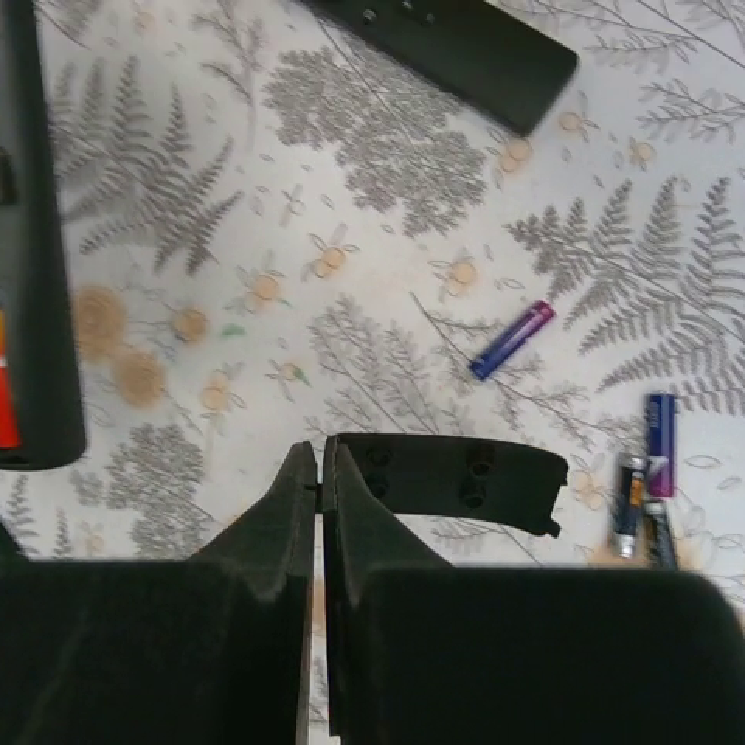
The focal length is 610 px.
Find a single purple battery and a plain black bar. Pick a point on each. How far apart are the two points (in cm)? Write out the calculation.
Single purple battery: at (511, 340), depth ~ 26.3 cm
Plain black bar: at (452, 39), depth ~ 26.5 cm
Offset across the image ~ 13.4 cm
Depth offset = 26.5 - 26.3 = 0.2 cm
Total distance = sqrt(offset across the image**2 + depth offset**2) = sqrt(13.4**2 + 0.2**2) = 13.4 cm
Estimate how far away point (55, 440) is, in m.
0.189
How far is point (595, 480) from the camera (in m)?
0.263
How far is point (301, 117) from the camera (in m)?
0.294
